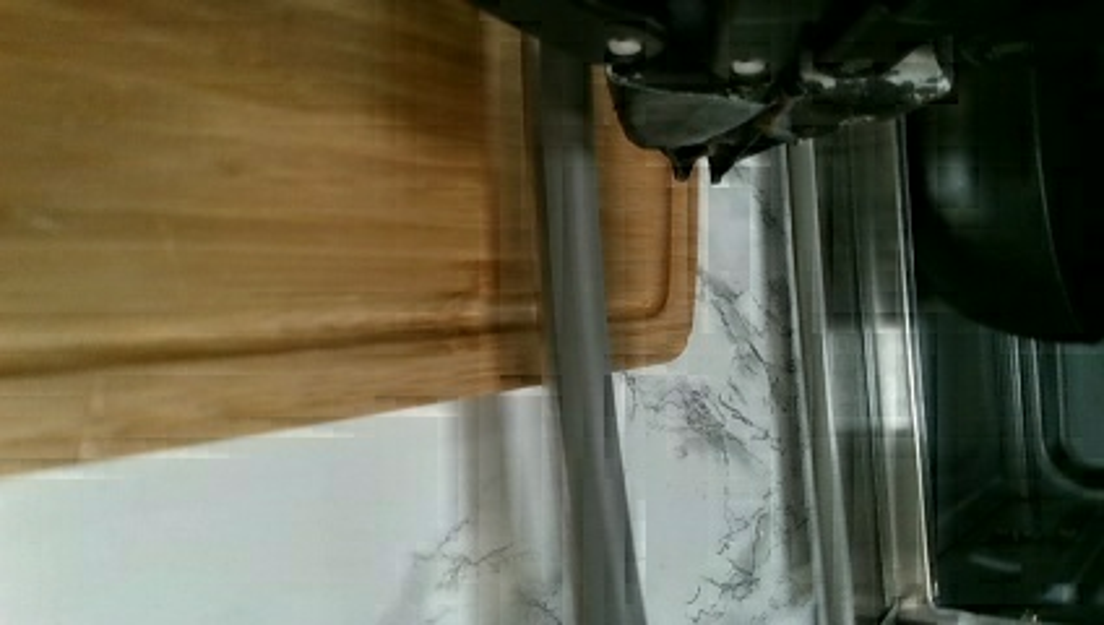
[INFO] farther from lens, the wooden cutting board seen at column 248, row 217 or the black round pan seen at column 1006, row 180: the black round pan
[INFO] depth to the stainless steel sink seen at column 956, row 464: 40.4 centimeters
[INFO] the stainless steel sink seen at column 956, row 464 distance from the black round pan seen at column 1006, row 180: 16.9 centimeters
